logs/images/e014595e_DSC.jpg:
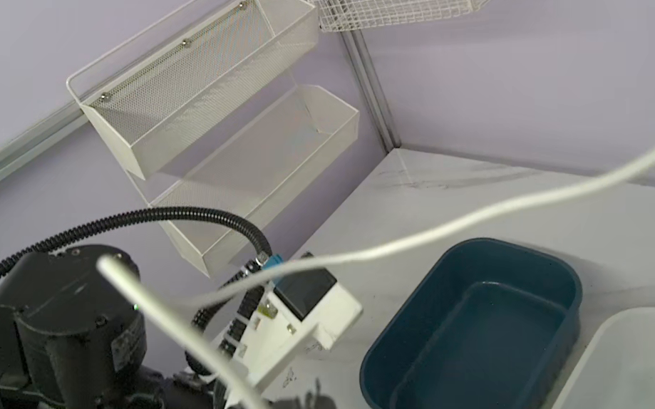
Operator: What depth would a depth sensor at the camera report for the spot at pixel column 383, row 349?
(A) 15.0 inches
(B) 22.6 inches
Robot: (B) 22.6 inches
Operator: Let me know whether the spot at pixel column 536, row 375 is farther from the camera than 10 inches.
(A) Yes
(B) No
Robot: (A) Yes
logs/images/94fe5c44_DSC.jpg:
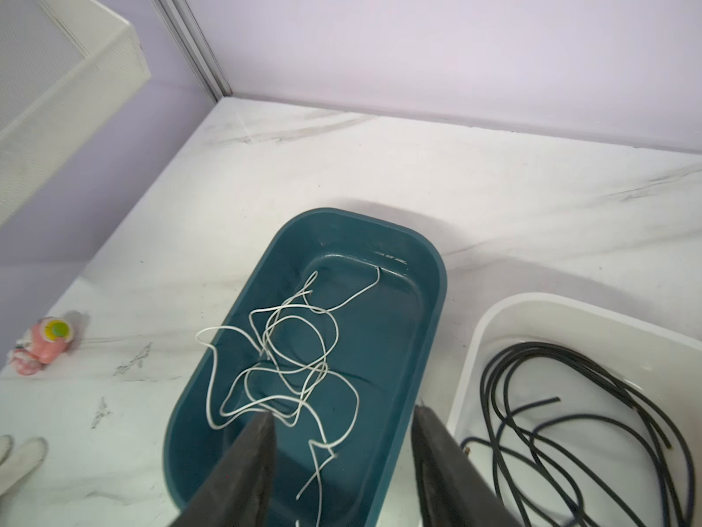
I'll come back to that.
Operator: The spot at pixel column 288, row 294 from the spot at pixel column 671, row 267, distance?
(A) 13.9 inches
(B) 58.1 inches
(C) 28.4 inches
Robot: (A) 13.9 inches
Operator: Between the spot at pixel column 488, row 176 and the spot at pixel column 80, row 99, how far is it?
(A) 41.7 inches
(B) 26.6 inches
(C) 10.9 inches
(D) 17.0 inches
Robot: (D) 17.0 inches
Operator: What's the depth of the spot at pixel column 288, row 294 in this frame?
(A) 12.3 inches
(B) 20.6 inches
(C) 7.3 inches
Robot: (A) 12.3 inches
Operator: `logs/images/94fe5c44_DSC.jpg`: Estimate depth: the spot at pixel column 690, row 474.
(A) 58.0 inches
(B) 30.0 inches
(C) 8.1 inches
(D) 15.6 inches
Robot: (C) 8.1 inches
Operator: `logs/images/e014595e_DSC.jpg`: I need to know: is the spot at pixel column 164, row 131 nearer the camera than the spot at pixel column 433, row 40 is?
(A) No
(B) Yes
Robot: (B) Yes
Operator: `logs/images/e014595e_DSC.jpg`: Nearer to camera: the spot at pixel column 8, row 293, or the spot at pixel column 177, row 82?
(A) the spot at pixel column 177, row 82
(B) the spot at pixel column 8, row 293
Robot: (B) the spot at pixel column 8, row 293
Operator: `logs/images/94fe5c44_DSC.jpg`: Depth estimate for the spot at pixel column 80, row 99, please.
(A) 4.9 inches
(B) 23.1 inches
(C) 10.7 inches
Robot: (C) 10.7 inches
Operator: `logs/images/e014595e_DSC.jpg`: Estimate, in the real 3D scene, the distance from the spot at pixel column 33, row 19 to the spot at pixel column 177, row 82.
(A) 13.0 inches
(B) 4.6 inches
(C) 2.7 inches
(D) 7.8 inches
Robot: (D) 7.8 inches
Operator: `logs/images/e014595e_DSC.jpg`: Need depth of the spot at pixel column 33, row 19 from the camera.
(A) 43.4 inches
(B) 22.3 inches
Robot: (B) 22.3 inches
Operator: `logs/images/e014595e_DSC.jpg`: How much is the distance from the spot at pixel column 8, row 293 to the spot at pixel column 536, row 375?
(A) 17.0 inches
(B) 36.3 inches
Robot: (A) 17.0 inches
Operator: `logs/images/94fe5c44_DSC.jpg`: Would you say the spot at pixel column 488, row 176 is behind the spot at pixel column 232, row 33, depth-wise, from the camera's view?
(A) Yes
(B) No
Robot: (B) No
